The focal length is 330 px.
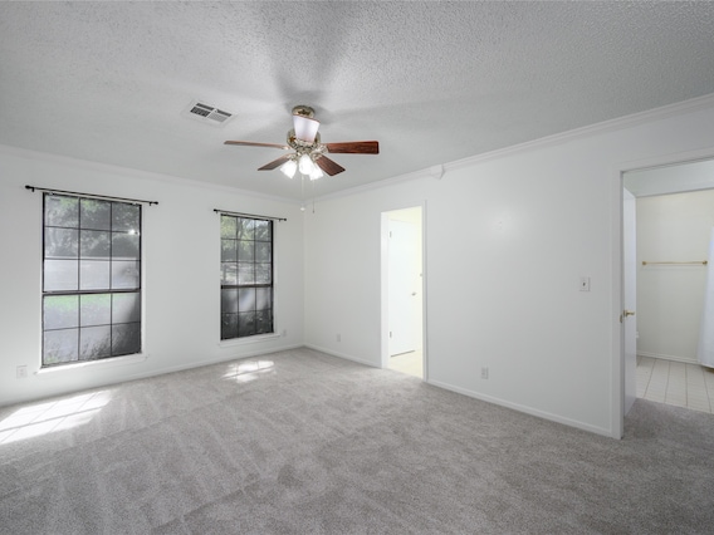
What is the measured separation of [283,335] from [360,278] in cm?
169

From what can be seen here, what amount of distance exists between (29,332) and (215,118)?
2981mm

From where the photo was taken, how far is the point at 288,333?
213 inches

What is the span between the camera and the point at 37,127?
263cm

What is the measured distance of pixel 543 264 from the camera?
312cm

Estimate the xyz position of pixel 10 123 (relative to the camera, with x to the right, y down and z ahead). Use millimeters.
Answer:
(-2873, -1192, 2554)

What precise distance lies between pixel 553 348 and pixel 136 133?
13.8 ft

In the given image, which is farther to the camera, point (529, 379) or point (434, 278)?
point (434, 278)

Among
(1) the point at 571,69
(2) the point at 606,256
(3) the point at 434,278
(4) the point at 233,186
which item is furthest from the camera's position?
(4) the point at 233,186

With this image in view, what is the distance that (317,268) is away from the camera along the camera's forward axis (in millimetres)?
5448

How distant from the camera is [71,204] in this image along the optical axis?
3.51m

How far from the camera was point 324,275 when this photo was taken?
17.5 feet

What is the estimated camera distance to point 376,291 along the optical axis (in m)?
4.58

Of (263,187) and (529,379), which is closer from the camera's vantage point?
(529,379)

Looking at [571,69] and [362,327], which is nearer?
[571,69]

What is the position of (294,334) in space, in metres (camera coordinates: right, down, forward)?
(-1.08, 1.15, 5.51)

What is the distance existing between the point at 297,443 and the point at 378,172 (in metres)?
3.05

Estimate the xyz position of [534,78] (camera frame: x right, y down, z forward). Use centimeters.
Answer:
(110, -118, 211)

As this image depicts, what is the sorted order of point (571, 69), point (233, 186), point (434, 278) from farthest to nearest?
point (233, 186), point (434, 278), point (571, 69)

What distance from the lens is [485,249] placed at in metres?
3.49

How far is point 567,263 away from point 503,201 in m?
0.83

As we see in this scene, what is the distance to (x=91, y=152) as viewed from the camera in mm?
3218

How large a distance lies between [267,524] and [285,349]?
3.69m
